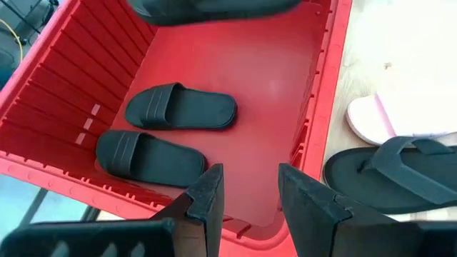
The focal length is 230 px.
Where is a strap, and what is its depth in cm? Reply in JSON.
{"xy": [119, 165], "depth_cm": 41.9}
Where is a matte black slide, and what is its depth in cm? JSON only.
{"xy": [170, 106], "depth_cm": 45.7}
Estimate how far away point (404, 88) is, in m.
0.444
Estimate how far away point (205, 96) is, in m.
0.481
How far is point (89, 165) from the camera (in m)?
0.460
